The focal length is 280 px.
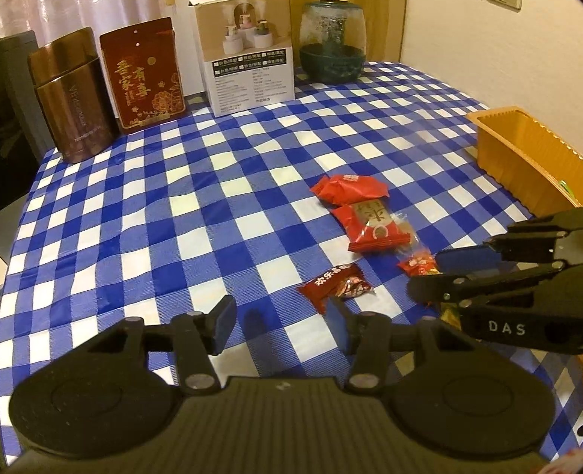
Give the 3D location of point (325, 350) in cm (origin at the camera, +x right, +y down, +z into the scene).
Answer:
(2.2, 7.5, 17.3)

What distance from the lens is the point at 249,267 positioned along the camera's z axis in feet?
0.708

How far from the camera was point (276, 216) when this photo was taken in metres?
0.253

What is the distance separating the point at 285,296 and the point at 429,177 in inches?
8.51

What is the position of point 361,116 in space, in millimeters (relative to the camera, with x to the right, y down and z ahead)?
(106, -179, 382)

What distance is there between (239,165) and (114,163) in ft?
0.592

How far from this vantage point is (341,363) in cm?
16.7

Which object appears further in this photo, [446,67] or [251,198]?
[446,67]

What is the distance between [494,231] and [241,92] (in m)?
0.381

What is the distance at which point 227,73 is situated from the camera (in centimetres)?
34.6

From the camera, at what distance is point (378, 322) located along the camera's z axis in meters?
0.093

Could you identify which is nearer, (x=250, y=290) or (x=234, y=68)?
(x=250, y=290)

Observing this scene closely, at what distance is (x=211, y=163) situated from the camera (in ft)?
1.007

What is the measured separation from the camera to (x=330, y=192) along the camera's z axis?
0.247 meters

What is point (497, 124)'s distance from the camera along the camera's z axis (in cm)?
30.0

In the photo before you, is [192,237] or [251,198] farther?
[251,198]

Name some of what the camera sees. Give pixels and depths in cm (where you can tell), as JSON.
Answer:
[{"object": "brown canister", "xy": [70, 93], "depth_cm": 25.8}, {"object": "glass jar", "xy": [333, 40]}, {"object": "orange basket", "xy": [523, 160]}, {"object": "dark red candy", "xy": [335, 286], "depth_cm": 19.1}, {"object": "red tin", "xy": [143, 70], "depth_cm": 30.9}, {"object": "white box", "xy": [249, 52], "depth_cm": 33.2}]

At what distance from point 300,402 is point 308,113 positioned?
0.396 m
